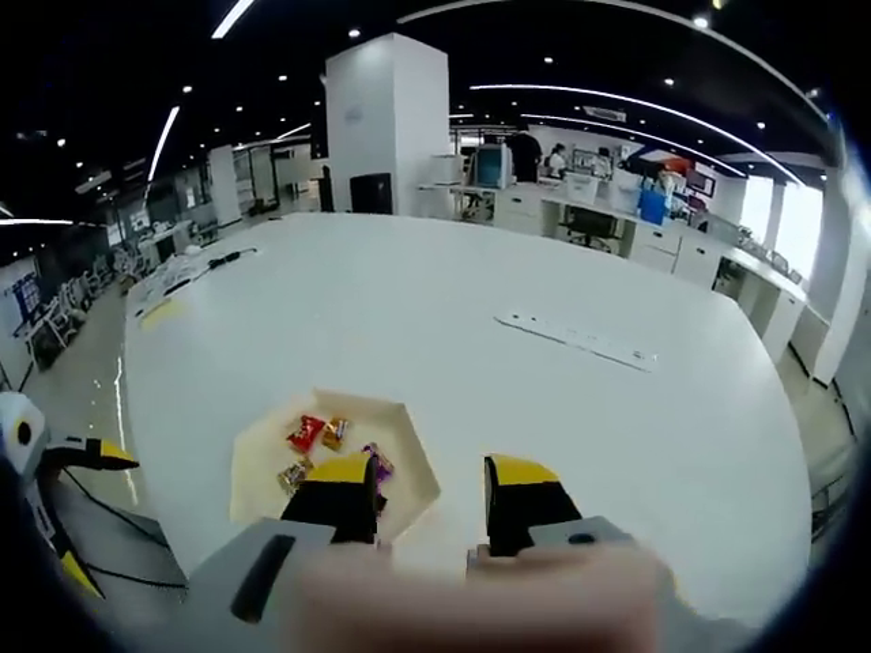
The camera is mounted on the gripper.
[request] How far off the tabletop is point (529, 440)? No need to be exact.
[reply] Its height is 0.00 meters.
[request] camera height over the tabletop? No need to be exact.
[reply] It's 0.26 meters up.
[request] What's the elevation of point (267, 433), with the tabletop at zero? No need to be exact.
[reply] It's 0.02 meters up.
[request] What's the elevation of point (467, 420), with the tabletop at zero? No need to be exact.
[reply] It's 0.00 meters up.
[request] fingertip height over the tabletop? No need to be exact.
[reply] The tips are 0.14 meters up.
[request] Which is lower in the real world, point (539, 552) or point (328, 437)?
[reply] Point (328, 437) is lower.
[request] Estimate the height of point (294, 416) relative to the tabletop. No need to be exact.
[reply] Its height is 0.02 meters.
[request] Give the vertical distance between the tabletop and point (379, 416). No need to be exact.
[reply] It's 0.02 meters up.
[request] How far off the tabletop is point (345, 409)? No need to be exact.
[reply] It's 0.02 meters up.
